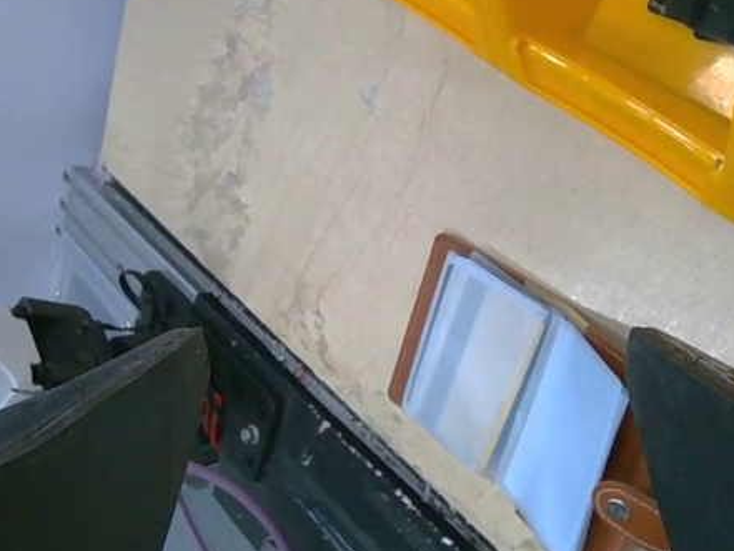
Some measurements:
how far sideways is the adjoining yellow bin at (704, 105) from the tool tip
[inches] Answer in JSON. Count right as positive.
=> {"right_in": 4.5}
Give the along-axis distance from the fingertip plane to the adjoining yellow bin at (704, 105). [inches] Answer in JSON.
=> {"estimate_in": 5.7}
